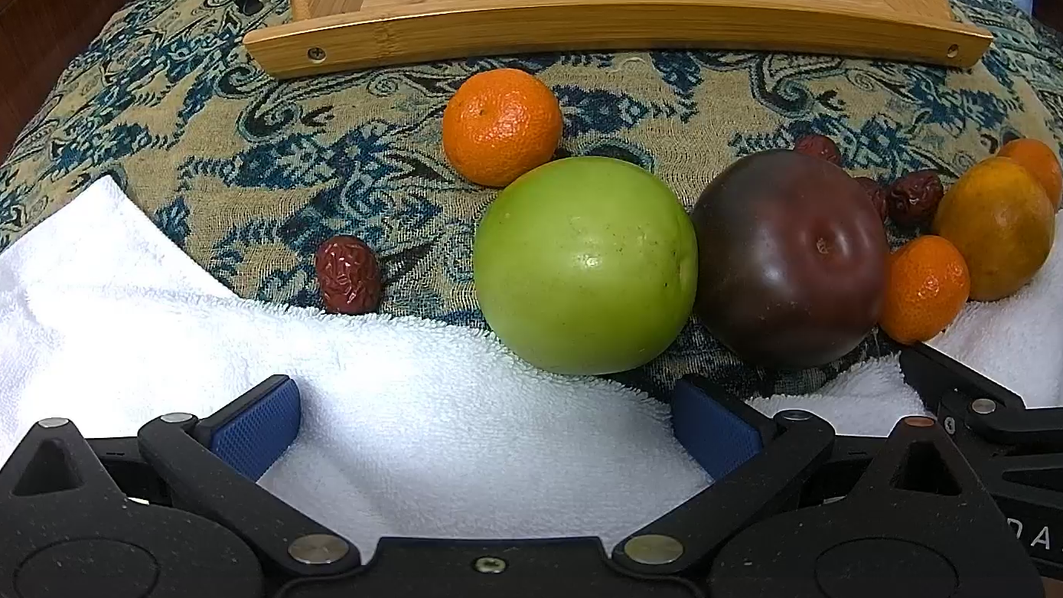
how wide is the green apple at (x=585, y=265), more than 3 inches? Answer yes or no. No
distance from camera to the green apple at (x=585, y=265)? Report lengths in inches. About 5.1 inches
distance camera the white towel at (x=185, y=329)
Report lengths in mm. About 163 millimetres
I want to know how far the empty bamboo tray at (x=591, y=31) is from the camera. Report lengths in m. About 0.226 metres
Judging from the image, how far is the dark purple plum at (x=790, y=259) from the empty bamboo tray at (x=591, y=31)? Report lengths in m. About 0.137 metres
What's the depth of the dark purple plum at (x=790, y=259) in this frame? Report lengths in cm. About 13.3 centimetres
